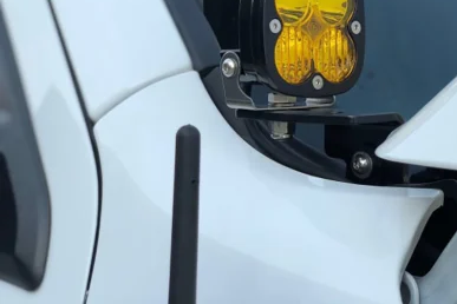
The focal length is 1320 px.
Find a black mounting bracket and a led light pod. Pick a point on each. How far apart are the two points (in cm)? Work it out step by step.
Black mounting bracket: pixel (347, 140), depth ≈ 82.2 cm
Led light pod: pixel (292, 25), depth ≈ 75.7 cm
Gap in the image plane ≈ 7.8 cm
Depth gap = 82.2 - 75.7 = 6.5 cm
Distance = √(gap in the image plane² + depth gap²) = √(7.8² + 6.5²) = 10.2 cm
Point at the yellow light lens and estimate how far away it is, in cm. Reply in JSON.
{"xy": [314, 27], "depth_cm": 76.9}
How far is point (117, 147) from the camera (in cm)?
83.1
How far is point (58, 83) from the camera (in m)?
0.86
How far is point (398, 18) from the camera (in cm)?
95.2
